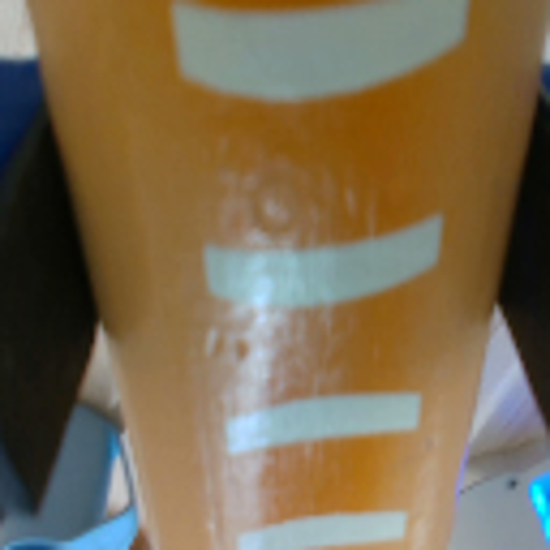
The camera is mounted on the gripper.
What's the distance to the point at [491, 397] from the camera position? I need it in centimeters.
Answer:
Looks like 47.3 centimeters.
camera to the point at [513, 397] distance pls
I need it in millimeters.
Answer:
Estimated at 473 millimeters.
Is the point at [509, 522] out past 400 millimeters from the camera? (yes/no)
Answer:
Yes
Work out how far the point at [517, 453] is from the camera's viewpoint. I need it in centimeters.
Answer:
Approximately 51.3 centimeters.
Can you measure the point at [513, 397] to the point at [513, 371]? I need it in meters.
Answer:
0.024 meters or so.
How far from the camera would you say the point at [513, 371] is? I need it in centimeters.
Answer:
Maybe 45.9 centimeters.
